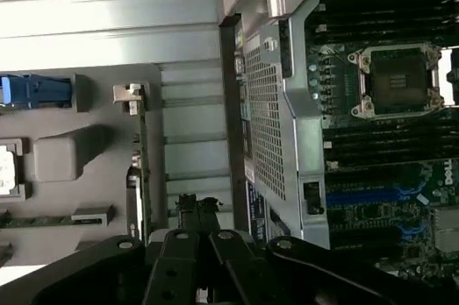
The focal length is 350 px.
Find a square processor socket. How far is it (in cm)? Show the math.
Location: (398, 75)
Edge pixels: (359, 83), (437, 78)
Apparent size = √((437 − 359)² + (83 − 78)²) = 78 px
Physical size ≈ 8.2 cm
Depth = focal length × physical size / apparent size = 350 × 8.2 / 78 = 36.8 cm
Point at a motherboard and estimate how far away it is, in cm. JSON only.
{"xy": [383, 56], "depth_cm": 35.5}
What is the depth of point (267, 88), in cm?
25.6
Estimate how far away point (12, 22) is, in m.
0.37
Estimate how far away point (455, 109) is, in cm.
35.9
